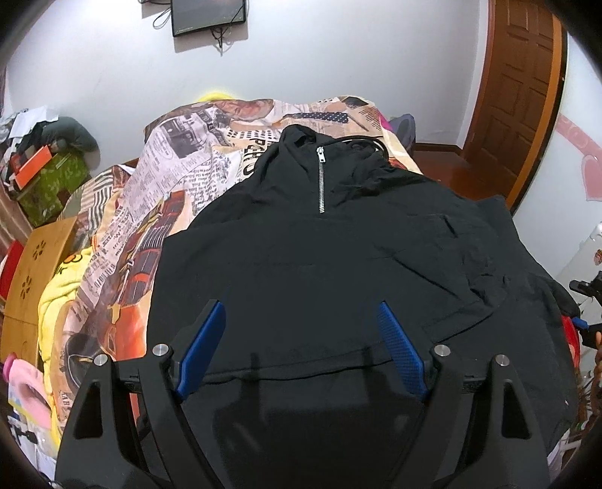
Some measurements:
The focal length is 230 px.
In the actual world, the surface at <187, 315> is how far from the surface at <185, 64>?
approx. 54.1 inches
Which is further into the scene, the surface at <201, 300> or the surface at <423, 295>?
the surface at <201, 300>
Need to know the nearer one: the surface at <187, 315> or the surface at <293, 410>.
the surface at <293, 410>
